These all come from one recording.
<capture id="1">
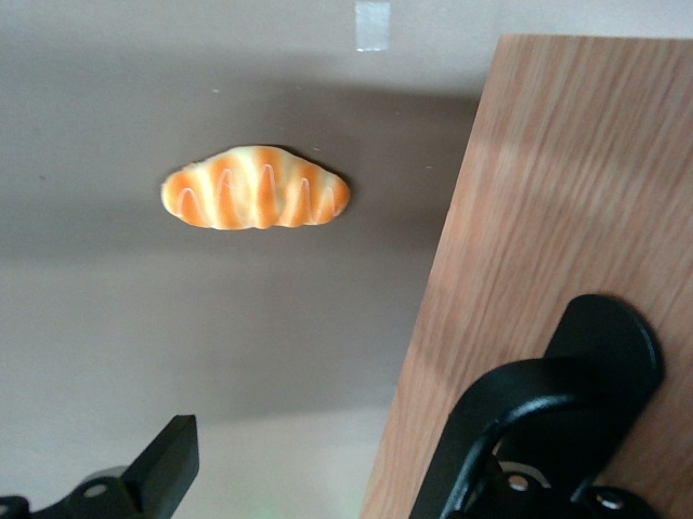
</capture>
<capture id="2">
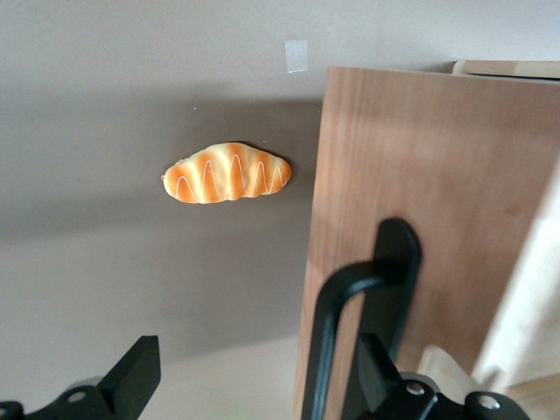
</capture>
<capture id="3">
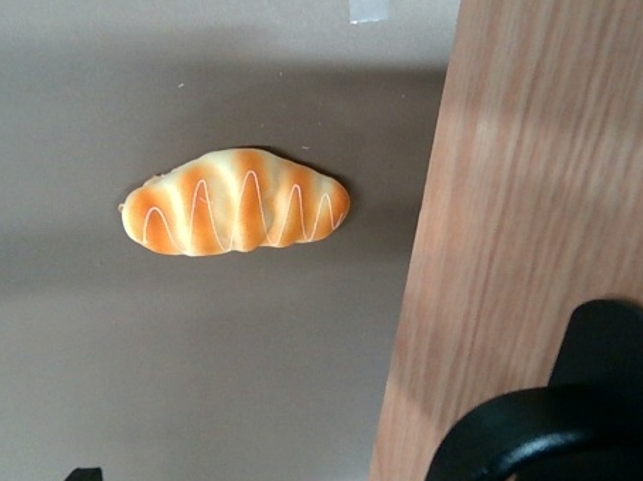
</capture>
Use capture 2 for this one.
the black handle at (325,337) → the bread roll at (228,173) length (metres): 0.231
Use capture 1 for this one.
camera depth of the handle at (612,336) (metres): 0.108
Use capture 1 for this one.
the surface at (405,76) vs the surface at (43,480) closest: surface at (405,76)
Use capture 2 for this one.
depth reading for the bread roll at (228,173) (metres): 0.346
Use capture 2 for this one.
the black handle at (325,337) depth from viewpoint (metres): 0.149
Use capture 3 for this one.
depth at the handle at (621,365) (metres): 0.113
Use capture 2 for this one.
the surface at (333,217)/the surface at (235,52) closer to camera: surface at (333,217)
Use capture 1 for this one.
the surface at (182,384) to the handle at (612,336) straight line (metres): 0.395
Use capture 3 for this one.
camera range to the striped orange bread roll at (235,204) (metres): 0.311
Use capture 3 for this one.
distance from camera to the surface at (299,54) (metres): 0.326
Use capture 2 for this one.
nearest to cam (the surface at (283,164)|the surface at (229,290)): surface at (283,164)
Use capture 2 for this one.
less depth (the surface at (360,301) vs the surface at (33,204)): surface at (360,301)
